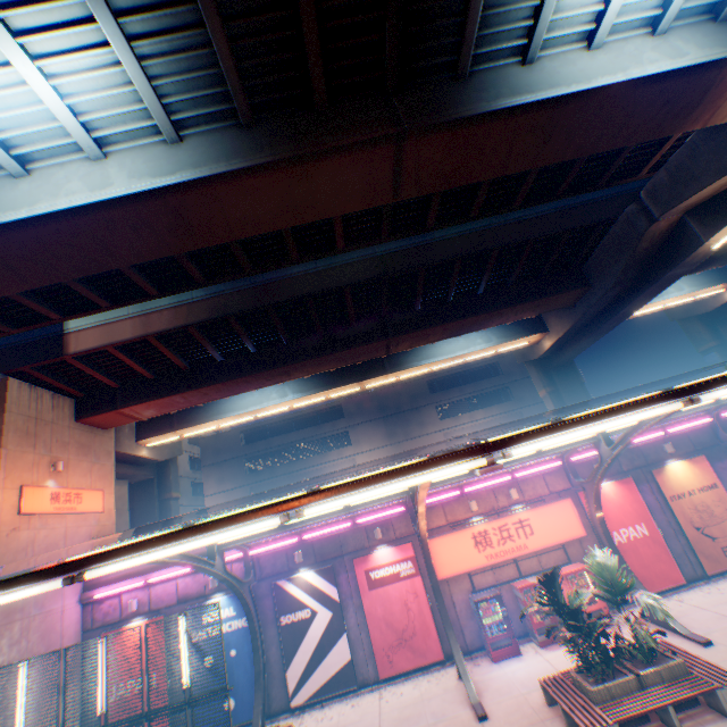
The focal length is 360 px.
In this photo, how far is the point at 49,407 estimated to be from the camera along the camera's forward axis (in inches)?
650

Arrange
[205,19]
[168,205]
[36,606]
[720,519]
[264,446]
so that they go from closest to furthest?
[205,19] → [168,205] → [36,606] → [720,519] → [264,446]

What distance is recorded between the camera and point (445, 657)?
14.4m

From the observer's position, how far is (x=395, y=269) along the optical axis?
53.1 feet

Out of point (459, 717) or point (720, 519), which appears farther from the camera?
point (720, 519)

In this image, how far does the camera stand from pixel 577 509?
53.0ft

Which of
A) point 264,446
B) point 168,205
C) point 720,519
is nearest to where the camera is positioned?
point 168,205

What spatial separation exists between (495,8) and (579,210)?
11.5m

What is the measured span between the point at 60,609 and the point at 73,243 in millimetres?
14821

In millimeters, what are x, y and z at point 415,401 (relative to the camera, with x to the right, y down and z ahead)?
(5612, 4132, 39469)

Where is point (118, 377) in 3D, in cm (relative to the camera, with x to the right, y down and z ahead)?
(-1224, 71, 1817)

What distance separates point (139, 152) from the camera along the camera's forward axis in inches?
333

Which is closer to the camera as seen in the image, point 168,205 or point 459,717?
point 168,205

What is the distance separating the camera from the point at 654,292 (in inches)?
731

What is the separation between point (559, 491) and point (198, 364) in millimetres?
18423

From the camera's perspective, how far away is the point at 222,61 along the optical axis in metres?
7.31

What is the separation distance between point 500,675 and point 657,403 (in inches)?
527

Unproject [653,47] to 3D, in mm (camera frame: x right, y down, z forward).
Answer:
(7255, -7908, 9086)

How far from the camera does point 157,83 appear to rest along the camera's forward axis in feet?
24.8

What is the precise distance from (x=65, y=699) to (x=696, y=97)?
25.1 metres

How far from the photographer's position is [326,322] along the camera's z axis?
1881 cm

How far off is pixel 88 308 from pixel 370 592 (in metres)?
15.7

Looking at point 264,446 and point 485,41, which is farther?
point 264,446
